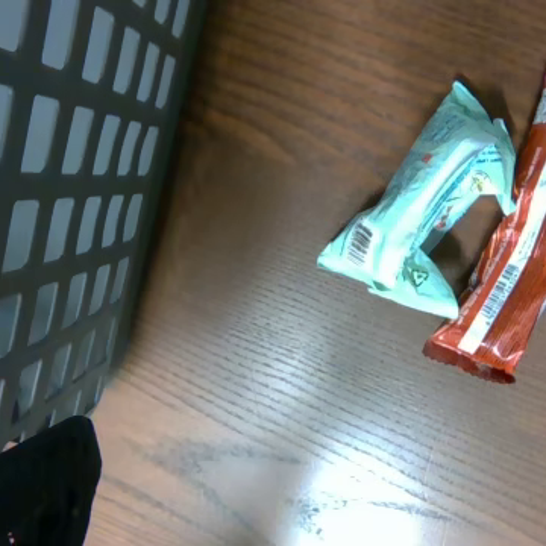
Q: How far do I need to slide sideways to line up with the green packet seen at (457,166), in mm?
A: 63 to the right
Q: Which direction, left or right, aligns the end effector with the barcode seen at (360,243)?
A: right
Q: Please tell me if, in the camera image, the end effector must shift up or down to be aimed at the green packet seen at (457,166).
A: up
